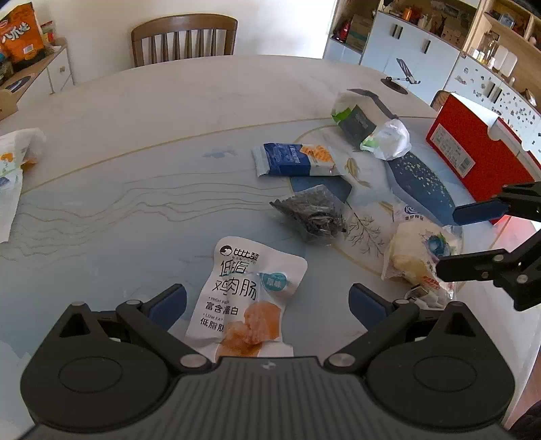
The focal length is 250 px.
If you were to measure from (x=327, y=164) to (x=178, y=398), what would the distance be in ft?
0.831

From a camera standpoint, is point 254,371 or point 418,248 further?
point 418,248

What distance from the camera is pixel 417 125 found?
0.420 meters

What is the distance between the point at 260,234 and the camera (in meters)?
0.213

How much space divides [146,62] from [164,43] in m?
0.113

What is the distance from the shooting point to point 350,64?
58.3 cm

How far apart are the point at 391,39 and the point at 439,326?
2717 mm

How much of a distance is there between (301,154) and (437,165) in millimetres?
259

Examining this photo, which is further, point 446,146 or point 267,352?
point 446,146

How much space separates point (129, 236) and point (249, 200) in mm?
113

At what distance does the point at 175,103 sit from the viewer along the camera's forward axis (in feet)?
1.051

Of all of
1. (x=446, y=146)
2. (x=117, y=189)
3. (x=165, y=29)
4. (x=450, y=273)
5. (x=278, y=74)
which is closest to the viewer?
(x=450, y=273)

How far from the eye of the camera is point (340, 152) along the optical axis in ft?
0.997

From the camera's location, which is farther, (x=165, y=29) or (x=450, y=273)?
(x=165, y=29)

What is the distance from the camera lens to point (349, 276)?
20.1 cm

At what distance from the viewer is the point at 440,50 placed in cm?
135.2

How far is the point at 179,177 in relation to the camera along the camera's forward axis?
0.779 ft

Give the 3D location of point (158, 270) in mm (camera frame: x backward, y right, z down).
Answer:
(-179, -84, 34)

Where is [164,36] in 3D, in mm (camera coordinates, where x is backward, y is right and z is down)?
(-782, -439, -804)

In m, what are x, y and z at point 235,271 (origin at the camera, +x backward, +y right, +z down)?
(-0.176, -0.023, 0.032)

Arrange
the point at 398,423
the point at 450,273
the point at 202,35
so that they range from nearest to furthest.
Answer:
the point at 398,423
the point at 450,273
the point at 202,35

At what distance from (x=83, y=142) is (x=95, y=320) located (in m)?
0.292

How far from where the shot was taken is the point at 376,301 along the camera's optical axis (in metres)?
0.104
